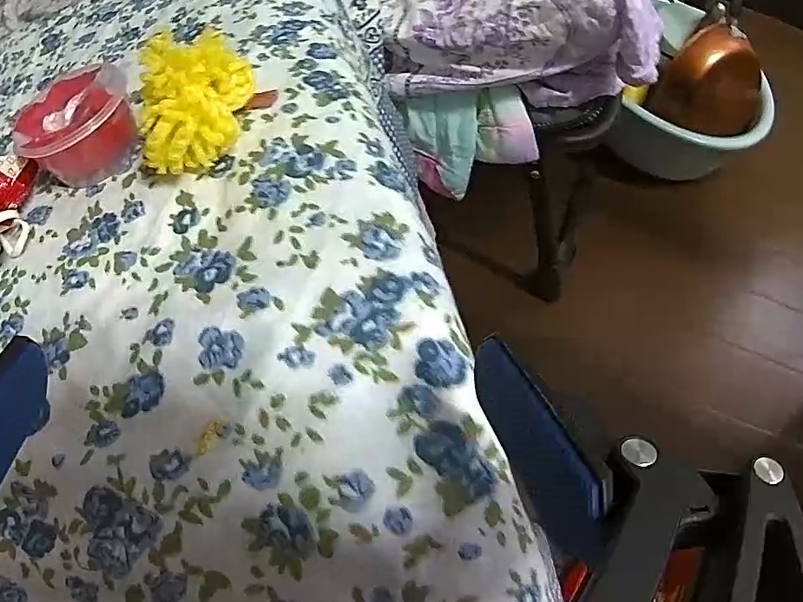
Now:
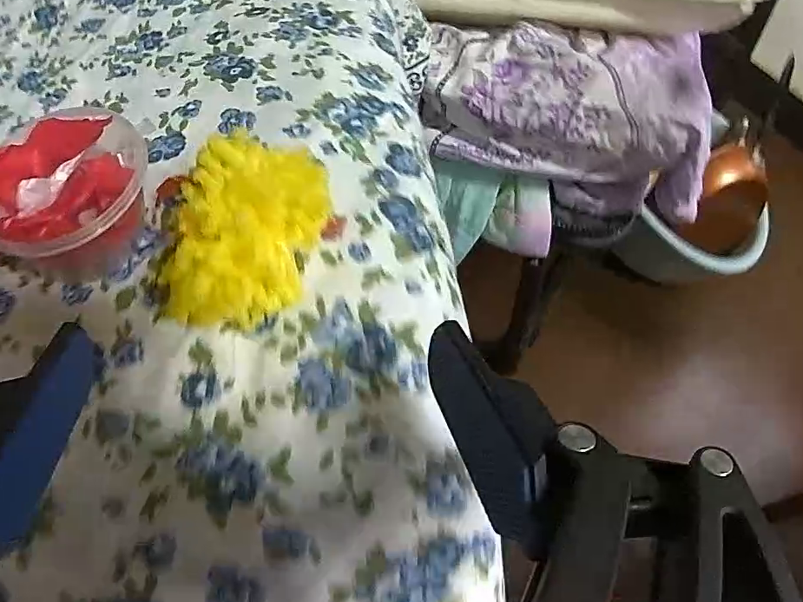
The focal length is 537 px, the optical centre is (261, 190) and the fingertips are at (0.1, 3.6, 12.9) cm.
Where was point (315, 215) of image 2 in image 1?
[230, 71]
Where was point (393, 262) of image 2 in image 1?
[315, 108]
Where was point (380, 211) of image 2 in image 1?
[304, 82]
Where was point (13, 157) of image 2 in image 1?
[37, 109]
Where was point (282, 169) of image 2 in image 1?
[206, 50]
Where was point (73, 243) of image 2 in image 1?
[80, 136]
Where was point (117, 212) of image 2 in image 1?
[109, 110]
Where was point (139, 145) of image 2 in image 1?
[120, 75]
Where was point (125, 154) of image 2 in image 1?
[113, 86]
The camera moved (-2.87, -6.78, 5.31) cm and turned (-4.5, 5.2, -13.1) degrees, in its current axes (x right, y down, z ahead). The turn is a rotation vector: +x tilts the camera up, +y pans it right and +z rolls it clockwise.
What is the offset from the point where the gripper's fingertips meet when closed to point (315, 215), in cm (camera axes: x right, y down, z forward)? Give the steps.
Same point in image 1: (230, 71)
Lens distortion: small
Corrected for the turn = (230, 71) rotated by (4.5, -5.2, 13.1) degrees = (214, 15)
Disparity in y = 15 - 215 = -200 px
Pixels from centre = 15 - 190 = -175 px
Depth = (focal length * move down - pixels from centre * move ahead) / disparity = (537 * (-6.78) - (-175) * 5.31) / (-200) = (-3640.86 - (-929.25)) / (-200) = -2711.61 / (-200) = 13.6 cm
Right of the camera = (x - centre x) * depth / focal length = (315 - 261) * 13.6 / 537 = 1.4 cm
Down from the camera = (y - centre y) * depth / focal length = (215 - 190) * 13.6 / 537 = 0.6 cm
From the fingertips = (right, down, depth) - fingertips = (1.4, 0.6, 13.6) - (0.1, 3.6, 12.9) = (1.3, -3.0, 0.7) cm
Would the fingertips close on that exact spot? no
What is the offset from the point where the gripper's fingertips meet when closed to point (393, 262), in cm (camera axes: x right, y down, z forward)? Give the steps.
Same point in image 1: (315, 108)
Lens distortion: small
Corrected for the turn = (315, 108) rotated by (4.5, -5.2, 13.1) degrees = (289, 74)
Disparity in y = 74 - 262 = -188 px
Pixels from centre = 74 - 190 = -116 px
Depth = (focal length * move down - pixels from centre * move ahead) / disparity = (537 * (-6.78) - (-116) * 5.31) / (-188) = (-3640.86 - (-615.96)) / (-188) = -3024.9 / (-188) = 16.1 cm
Right of the camera = (x - centre x) * depth / focal length = (393 - 261) * 16.1 / 537 = 4.0 cm
Down from the camera = (y - centre y) * depth / focal length = (262 - 190) * 16.1 / 537 = 2.2 cm
From the fingertips = (right, down, depth) - fingertips = (4.0, 2.2, 16.1) - (0.1, 3.6, 12.9) = (3.9, -1.4, 3.2) cm
Would the fingertips close on that exact spot? no
